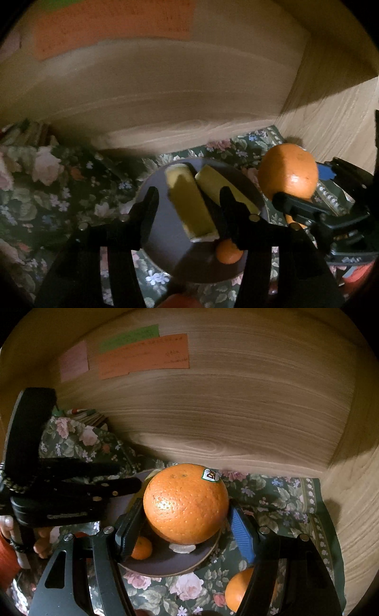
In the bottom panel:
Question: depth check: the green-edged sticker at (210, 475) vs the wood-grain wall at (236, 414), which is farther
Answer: The wood-grain wall, by depth.

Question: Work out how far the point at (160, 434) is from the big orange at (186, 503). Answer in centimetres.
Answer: Best guess: 23.6 cm.

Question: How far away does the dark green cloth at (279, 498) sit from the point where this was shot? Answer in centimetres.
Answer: About 22.6 cm.

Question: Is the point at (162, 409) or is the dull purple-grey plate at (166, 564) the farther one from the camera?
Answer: The point at (162, 409) is the farther one.

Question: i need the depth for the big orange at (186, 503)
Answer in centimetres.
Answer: It's roughly 8.6 cm from the lens.

